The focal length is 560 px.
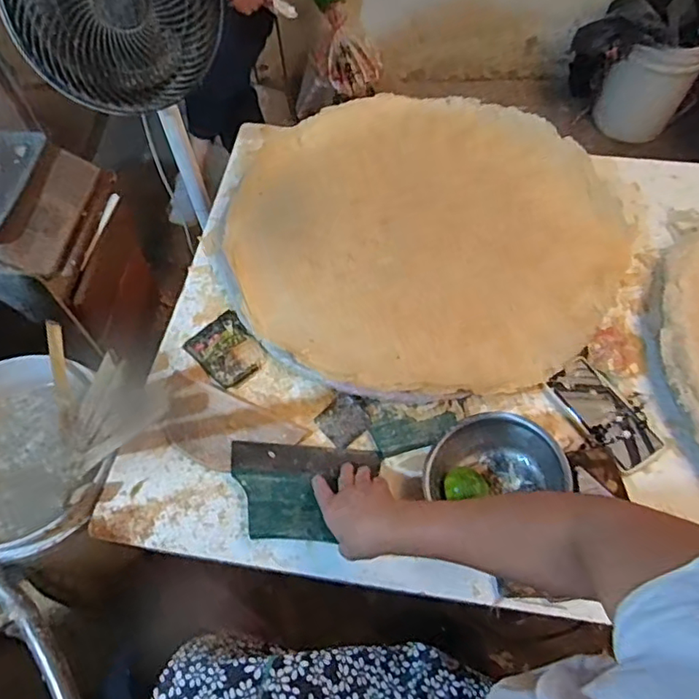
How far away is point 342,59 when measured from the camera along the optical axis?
190.9cm

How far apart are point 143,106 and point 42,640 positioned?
702 mm

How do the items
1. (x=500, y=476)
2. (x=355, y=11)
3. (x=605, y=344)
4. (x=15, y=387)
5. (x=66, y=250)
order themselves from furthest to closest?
(x=355, y=11), (x=66, y=250), (x=15, y=387), (x=605, y=344), (x=500, y=476)

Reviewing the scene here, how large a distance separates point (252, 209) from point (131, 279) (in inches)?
26.82

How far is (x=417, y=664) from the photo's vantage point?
0.56 m

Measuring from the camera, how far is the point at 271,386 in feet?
2.65

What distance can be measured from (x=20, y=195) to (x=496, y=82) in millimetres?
1732

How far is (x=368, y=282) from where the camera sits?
2.834 ft

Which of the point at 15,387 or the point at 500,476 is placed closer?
the point at 500,476

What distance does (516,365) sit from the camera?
776mm

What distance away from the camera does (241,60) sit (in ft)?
4.92

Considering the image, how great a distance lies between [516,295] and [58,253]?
943 mm

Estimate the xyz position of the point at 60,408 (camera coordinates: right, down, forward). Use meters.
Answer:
(-0.439, 0.090, 0.851)

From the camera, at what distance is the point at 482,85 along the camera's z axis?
2168 mm

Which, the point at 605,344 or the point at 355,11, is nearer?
the point at 605,344

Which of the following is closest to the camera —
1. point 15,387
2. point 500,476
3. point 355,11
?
point 500,476

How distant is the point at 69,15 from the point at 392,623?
130.7cm

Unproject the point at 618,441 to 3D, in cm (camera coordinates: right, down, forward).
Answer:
(35.7, 12.2, 74.3)

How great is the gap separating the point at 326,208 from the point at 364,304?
19.8 centimetres

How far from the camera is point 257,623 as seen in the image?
3.314 ft

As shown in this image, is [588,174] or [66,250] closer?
[588,174]

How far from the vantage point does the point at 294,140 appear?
100.1 cm

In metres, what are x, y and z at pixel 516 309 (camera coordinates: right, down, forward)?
(0.246, -0.060, 0.826)
